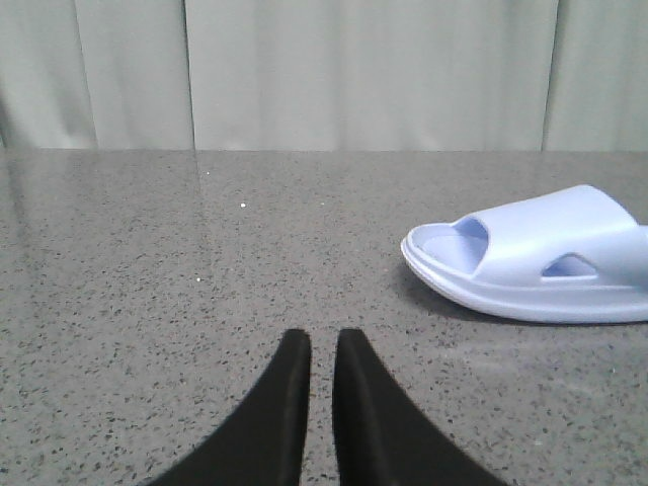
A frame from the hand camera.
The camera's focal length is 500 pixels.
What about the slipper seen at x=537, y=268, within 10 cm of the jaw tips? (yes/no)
no
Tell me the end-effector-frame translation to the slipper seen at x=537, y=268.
12.0 cm right / 4.9 cm down / 15.2 cm forward
